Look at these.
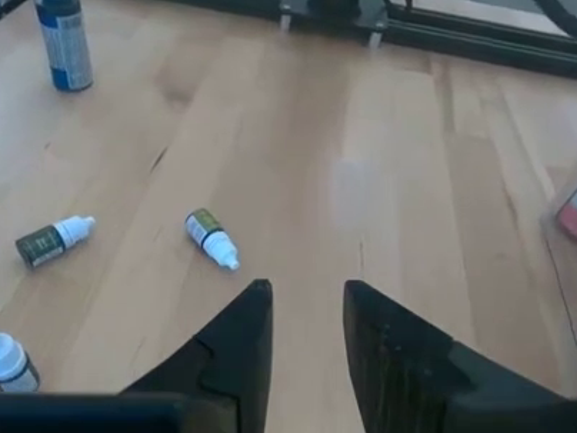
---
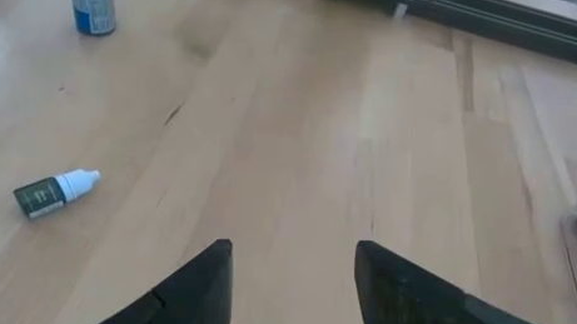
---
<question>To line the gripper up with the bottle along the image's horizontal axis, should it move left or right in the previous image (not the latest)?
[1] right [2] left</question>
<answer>2</answer>
